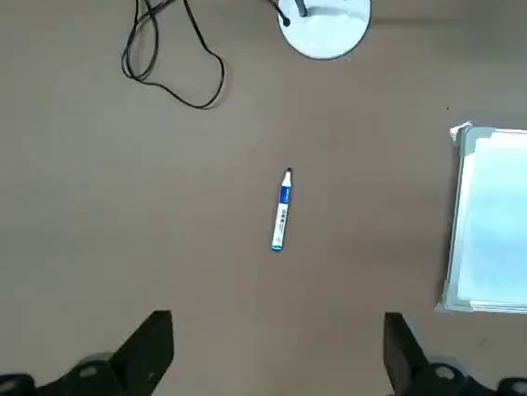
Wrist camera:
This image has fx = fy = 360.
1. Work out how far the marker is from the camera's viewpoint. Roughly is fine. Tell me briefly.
Somewhere near 579mm.
